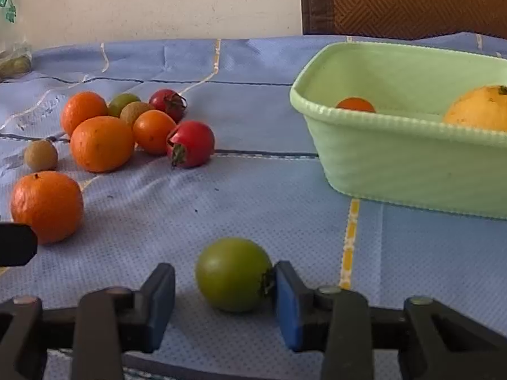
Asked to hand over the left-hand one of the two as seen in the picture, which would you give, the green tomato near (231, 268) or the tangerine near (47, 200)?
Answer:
the tangerine
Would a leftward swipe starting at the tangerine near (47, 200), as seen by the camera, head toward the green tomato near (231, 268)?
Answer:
no
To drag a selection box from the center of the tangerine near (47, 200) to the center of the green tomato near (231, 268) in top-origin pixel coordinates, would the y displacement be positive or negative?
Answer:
positive
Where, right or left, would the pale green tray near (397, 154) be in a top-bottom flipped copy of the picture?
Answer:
right
